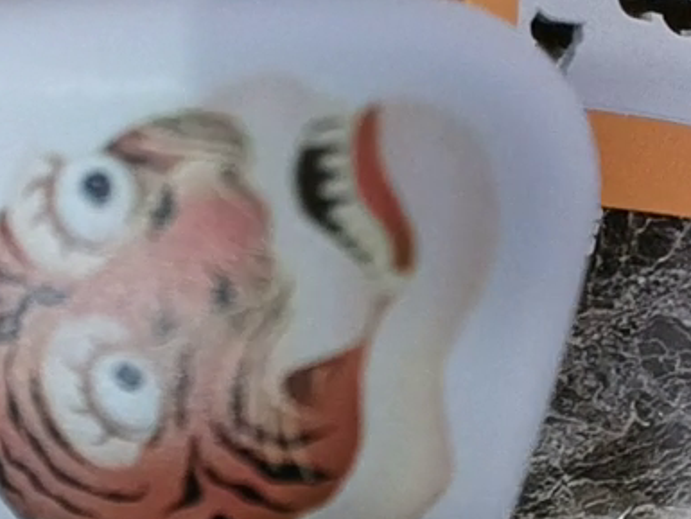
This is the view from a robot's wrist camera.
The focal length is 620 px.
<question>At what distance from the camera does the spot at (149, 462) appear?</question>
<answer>4.1 centimetres</answer>
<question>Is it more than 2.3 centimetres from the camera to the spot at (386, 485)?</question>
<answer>yes</answer>
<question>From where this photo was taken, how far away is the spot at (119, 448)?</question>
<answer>4.1 centimetres</answer>
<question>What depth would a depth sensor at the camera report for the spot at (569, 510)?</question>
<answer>14.1 centimetres</answer>
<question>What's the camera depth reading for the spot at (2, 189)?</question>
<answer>3.7 centimetres</answer>
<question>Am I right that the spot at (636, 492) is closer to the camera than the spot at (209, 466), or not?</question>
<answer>no</answer>
